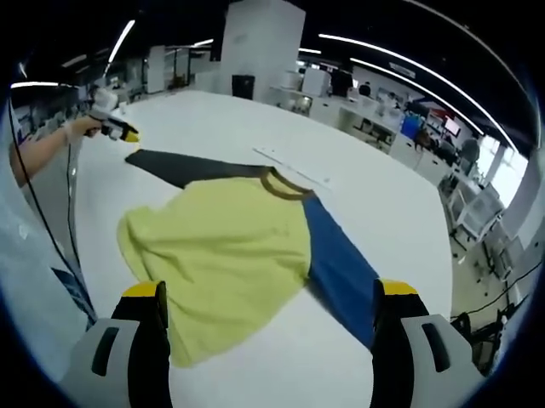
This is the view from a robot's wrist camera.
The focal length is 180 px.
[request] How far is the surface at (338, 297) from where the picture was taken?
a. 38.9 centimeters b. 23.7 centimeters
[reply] b. 23.7 centimeters
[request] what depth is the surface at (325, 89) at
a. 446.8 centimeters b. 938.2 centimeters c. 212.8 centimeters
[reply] c. 212.8 centimeters
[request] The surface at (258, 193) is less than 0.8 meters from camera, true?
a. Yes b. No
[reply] a. Yes
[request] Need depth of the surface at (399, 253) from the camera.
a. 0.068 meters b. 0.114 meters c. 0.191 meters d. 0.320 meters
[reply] d. 0.320 meters
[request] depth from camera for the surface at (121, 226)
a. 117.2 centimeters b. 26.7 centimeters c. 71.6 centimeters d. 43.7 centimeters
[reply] b. 26.7 centimeters
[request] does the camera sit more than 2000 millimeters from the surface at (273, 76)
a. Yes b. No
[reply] a. Yes
